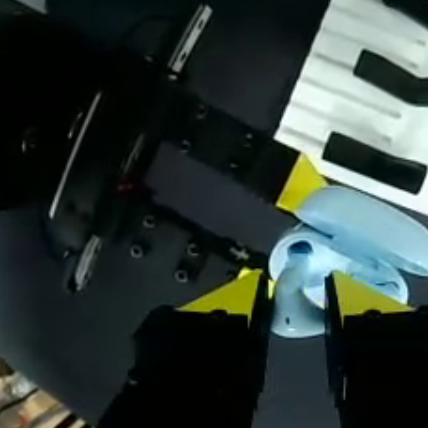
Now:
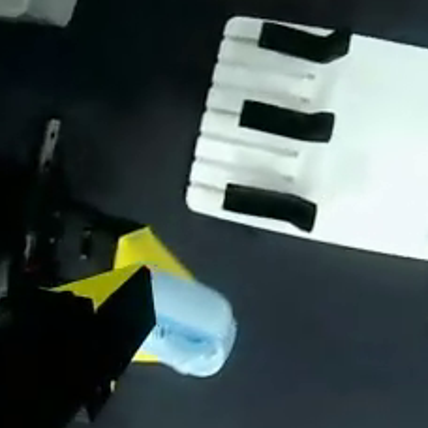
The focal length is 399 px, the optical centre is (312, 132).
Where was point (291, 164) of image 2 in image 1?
[392, 124]
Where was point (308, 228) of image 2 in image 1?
[414, 189]
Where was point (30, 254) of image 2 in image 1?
[130, 168]
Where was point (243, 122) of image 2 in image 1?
[357, 72]
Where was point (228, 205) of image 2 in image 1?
[327, 154]
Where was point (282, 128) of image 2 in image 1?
[392, 87]
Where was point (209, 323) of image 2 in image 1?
[419, 260]
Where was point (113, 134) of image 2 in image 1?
[193, 62]
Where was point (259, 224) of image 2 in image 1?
[349, 182]
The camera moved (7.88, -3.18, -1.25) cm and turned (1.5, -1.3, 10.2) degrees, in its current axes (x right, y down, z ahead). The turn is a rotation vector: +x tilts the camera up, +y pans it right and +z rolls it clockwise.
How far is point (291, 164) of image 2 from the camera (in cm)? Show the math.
Match in image 1: (392, 124)
Lens distortion: small
Corrected for the turn = (392, 124) rotated by (-1.5, 1.3, -10.2) degrees = (400, 119)
Disparity in x = 400 - 291 = 109 px
Pixels from centre = 400 - 312 = 88 px
Depth = (focal length × move right - pixels from centre × move ahead) / disparity = (399 × 7.88 - 88 × (-1.25)) / 109 = (3144.12 - (-110)) / 109 = 3254.12 / 109 = 29.9 cm
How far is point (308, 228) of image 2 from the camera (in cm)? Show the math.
Match in image 1: (414, 189)
Lens distortion: small
Corrected for the turn = (414, 189) rotated by (-1.5, 1.3, -10.2) degrees = (434, 180)
Disparity in x = 434 - 308 = 126 px
Pixels from centre = 434 - 312 = 122 px
Depth = (focal length × move right - pixels from centre × move ahead) / disparity = (399 × 7.88 - 122 × (-1.25)) / 126 = (3144.12 - (-152.5)) / 126 = 3296.62 / 126 = 26.2 cm
